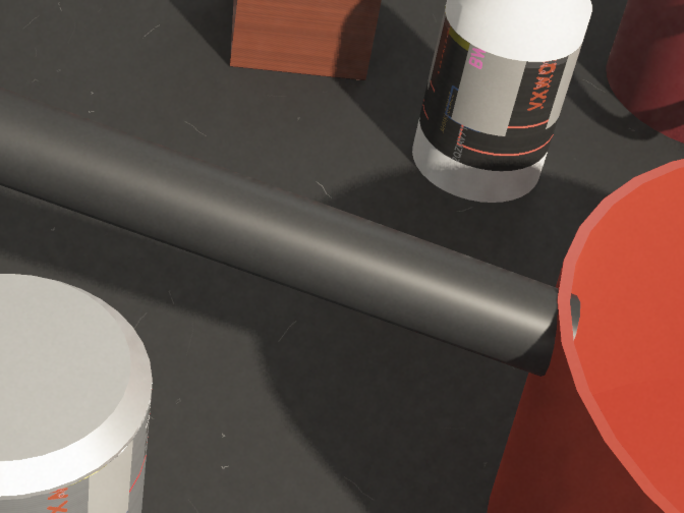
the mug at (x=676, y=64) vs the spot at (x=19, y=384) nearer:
The spot at (x=19, y=384).
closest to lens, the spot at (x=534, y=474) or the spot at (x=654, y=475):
The spot at (x=534, y=474).
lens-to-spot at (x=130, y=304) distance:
17.5 in.
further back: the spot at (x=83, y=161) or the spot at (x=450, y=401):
The spot at (x=450, y=401).
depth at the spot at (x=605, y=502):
12.2 in.
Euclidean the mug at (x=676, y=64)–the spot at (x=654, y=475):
7.4 in.
